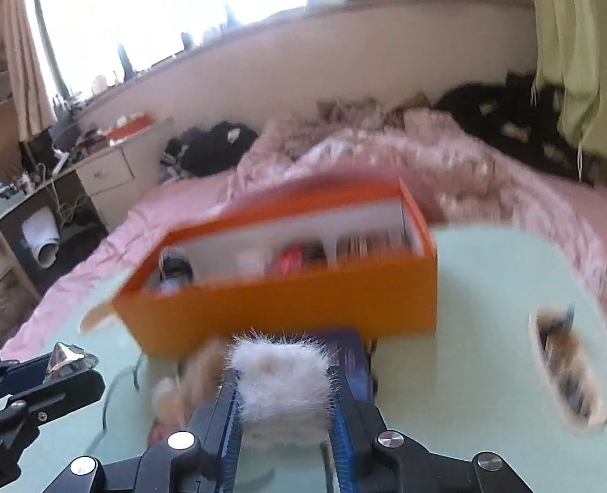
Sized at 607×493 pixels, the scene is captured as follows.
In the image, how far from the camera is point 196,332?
0.733 ft

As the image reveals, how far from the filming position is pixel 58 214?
5.095 ft

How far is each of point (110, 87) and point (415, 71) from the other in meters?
1.63

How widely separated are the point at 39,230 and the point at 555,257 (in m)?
2.10

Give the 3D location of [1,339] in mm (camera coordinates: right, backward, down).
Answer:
(-1694, -1220, 451)

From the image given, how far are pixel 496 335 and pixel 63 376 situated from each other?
0.26 m

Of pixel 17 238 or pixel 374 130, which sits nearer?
pixel 374 130

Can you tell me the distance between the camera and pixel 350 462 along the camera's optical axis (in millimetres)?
66

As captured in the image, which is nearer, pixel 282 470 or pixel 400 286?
pixel 282 470

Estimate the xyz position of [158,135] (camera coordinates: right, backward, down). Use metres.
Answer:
(-0.712, -1.494, -0.581)

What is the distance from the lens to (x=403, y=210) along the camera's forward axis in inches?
10.81

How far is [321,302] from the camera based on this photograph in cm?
20.0

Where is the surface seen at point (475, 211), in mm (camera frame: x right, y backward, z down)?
(355, -618, -83)

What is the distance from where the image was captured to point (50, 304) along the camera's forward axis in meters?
0.81

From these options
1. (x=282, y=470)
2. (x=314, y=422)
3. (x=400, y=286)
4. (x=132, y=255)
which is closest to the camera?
(x=314, y=422)

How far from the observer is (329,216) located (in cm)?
30.0

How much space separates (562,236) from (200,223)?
614mm

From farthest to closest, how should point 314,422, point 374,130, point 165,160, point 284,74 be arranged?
point 165,160 > point 284,74 > point 374,130 > point 314,422

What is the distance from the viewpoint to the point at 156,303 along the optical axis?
8.48 inches

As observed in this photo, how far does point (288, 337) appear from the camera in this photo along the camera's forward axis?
214 mm

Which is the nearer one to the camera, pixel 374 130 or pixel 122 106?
pixel 374 130

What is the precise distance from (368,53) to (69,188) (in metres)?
1.71

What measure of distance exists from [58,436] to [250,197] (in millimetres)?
372
